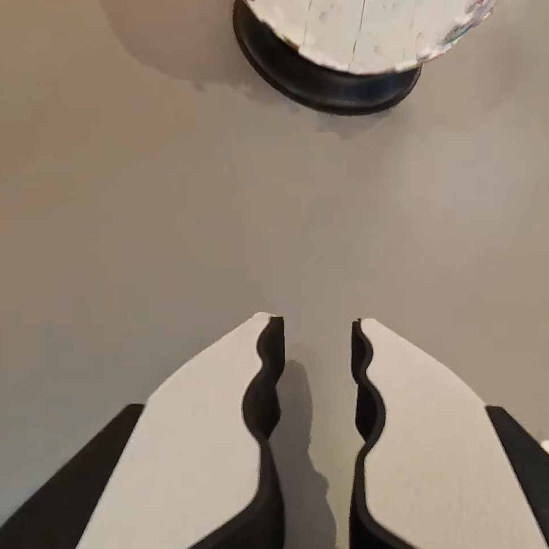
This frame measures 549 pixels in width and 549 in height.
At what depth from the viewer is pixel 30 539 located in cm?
6.4

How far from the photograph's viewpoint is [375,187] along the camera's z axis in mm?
209

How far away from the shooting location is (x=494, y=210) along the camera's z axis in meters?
0.213

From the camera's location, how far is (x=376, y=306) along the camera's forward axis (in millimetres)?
183

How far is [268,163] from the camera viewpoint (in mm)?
207

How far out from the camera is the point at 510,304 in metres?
0.192

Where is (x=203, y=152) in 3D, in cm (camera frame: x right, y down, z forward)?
(-2.7, -4.6, 20.4)

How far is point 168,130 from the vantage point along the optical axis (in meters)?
0.207

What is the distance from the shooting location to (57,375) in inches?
6.17

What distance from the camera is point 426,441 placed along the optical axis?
7.8 cm

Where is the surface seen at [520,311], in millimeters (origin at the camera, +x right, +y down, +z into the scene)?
(108, 17, 191)
